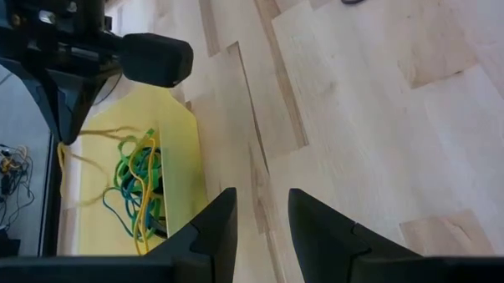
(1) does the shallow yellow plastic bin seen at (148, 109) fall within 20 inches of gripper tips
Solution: Yes.
